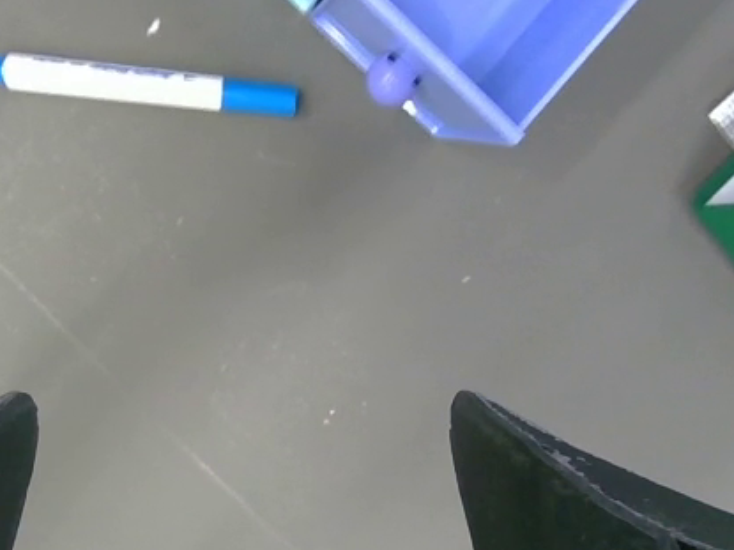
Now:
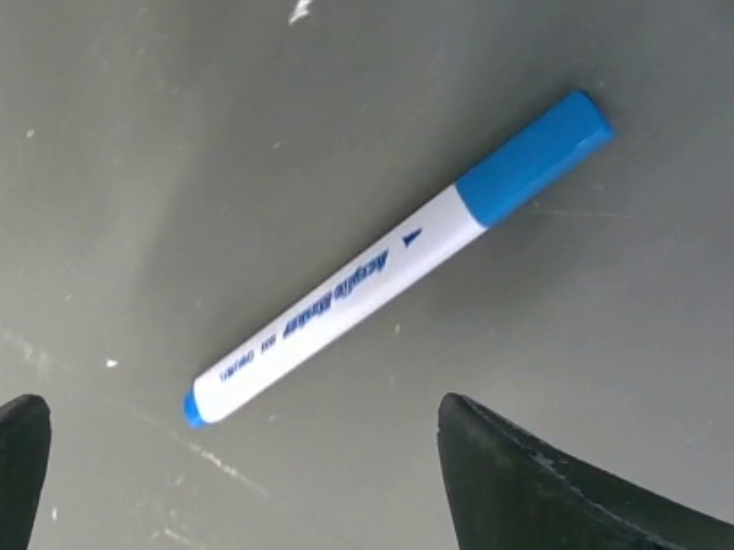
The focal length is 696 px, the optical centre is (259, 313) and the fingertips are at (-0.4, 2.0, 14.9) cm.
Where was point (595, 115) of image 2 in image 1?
[293, 99]
